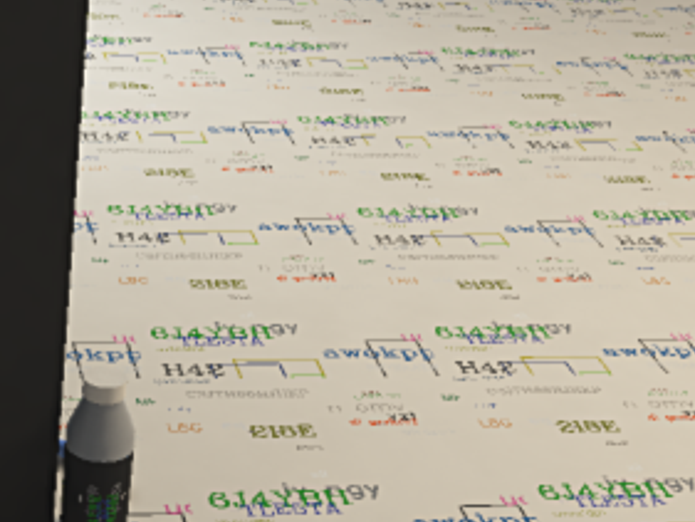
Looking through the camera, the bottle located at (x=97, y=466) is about 1.14 m away.
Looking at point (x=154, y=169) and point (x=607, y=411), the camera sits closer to point (x=607, y=411).
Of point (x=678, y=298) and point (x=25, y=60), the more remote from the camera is point (x=678, y=298).
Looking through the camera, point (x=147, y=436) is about 1.33 m away.
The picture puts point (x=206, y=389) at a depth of 1.41 m.
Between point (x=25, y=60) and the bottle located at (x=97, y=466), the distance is 0.29 m.
